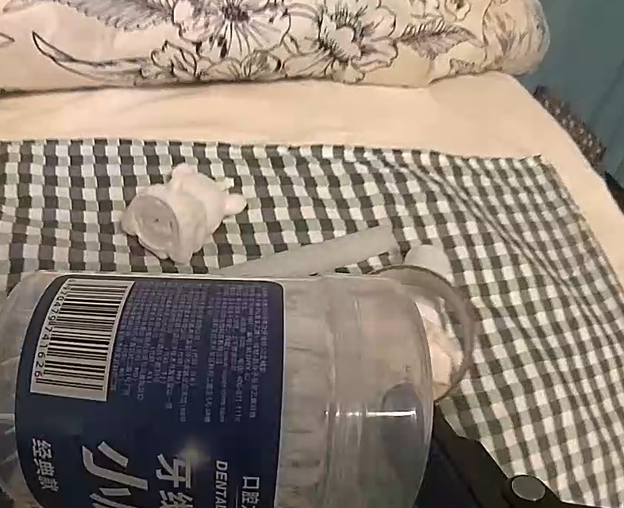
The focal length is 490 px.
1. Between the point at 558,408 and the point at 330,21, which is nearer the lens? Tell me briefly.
The point at 558,408, I think.
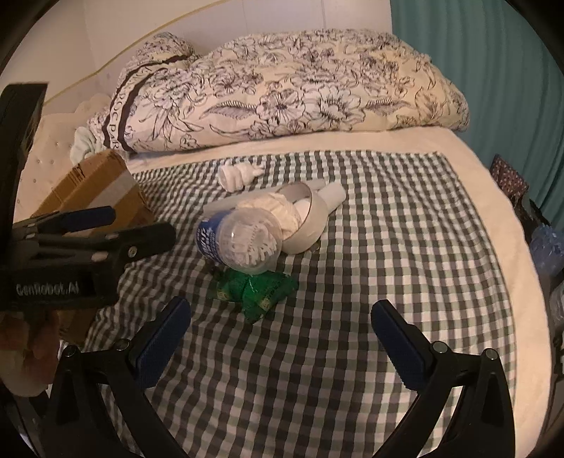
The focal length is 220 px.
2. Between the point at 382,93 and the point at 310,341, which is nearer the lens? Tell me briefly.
The point at 310,341, I think.
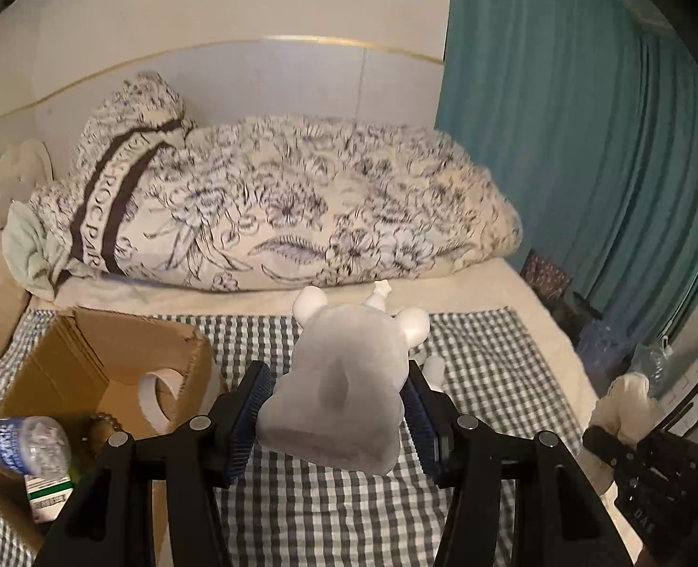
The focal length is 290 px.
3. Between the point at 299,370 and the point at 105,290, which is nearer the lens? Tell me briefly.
The point at 299,370, I think.
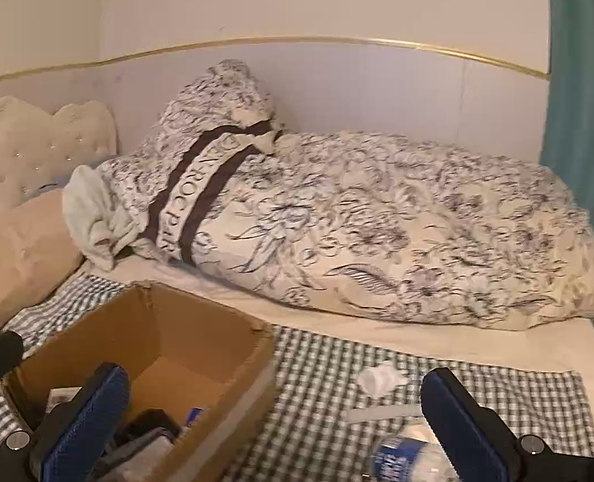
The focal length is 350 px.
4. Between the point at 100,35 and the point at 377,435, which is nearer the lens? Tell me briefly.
The point at 377,435, I think.
